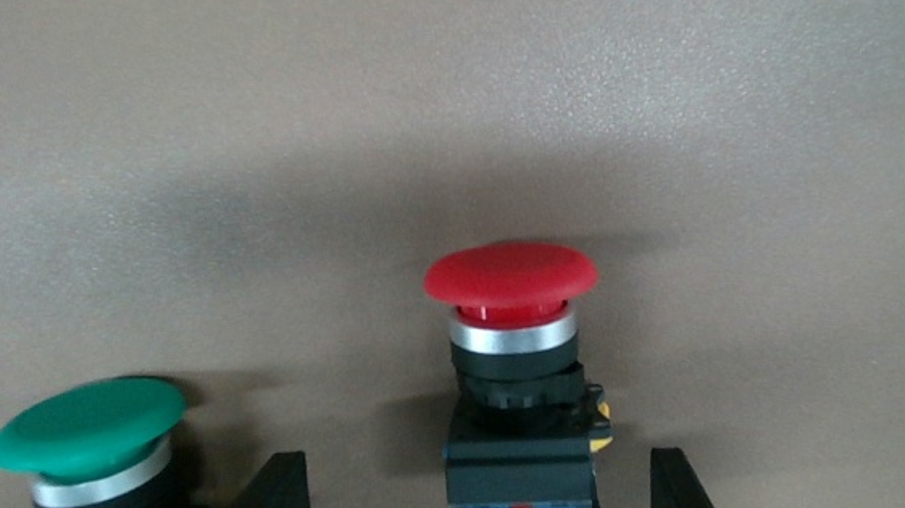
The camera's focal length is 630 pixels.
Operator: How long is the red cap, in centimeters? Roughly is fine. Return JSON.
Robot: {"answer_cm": 4}
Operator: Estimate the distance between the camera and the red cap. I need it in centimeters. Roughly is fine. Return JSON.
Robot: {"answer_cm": 14}
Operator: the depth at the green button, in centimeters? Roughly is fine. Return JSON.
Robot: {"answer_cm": 15}
